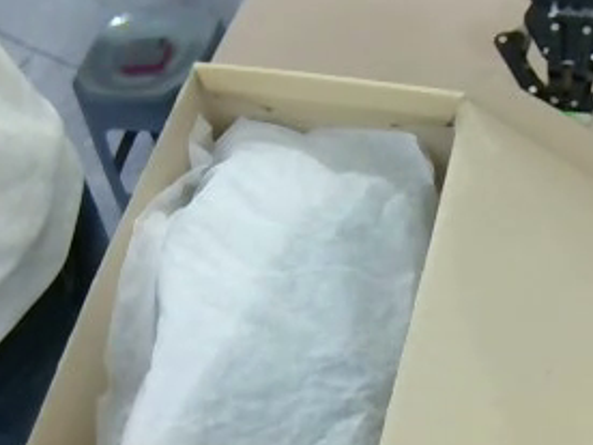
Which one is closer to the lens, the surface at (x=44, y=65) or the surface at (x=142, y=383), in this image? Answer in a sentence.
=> I'd say the surface at (x=142, y=383).
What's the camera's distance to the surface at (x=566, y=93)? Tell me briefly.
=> Depth: 58.7 centimetres.
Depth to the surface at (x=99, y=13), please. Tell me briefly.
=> About 226.7 centimetres.
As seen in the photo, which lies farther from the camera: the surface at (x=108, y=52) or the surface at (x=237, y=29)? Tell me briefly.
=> The surface at (x=108, y=52), I'd say.
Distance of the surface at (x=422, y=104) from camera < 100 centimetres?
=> yep
